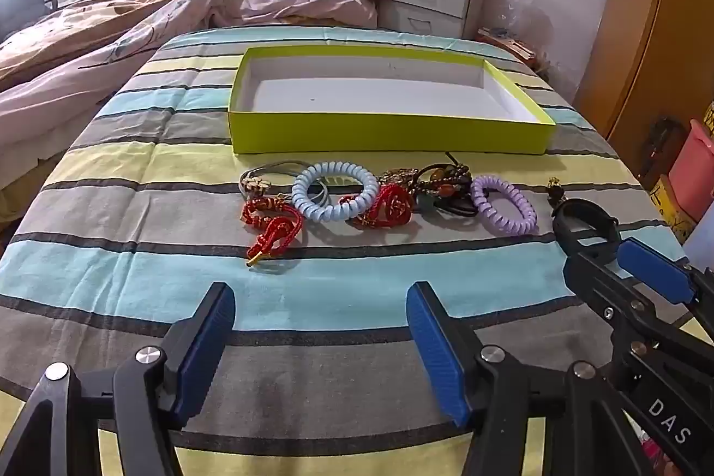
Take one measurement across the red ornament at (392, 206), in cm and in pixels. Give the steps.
Actual size ≈ 2.9 cm
Opposite edges: (374, 226), (407, 191)
Size in pixels = √((407 − 374)² + (226 − 191)²) = 48 px
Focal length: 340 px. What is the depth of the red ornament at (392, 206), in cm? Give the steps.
Depth = focal length × actual size ÷ size in pixels = 340 × 2.9 ÷ 48 = 20.5 cm
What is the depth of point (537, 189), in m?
0.231
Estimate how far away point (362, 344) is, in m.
0.143
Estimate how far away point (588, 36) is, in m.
1.124
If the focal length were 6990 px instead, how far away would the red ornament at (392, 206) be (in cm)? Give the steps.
Depth = focal length × actual size ÷ size in pixels = 6990 × 2.9 ÷ 48 = 422.3 cm
